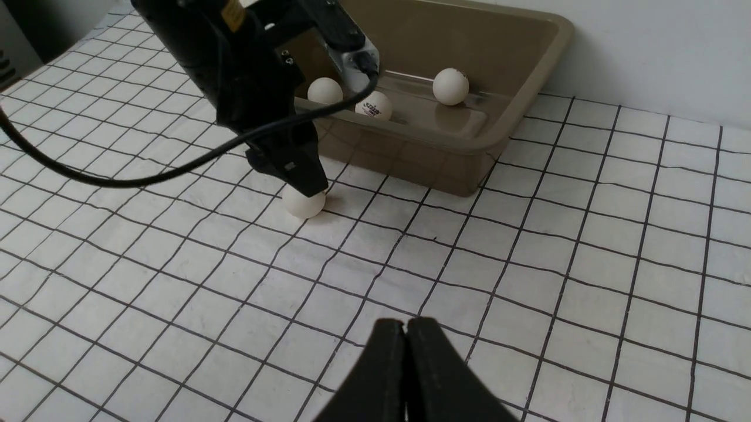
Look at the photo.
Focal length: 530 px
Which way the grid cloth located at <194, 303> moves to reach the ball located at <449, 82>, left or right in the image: right.
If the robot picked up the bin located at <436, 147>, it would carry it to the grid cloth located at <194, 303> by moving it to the left in the frame.
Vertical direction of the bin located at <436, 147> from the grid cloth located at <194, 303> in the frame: up
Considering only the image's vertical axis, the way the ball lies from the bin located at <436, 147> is up.
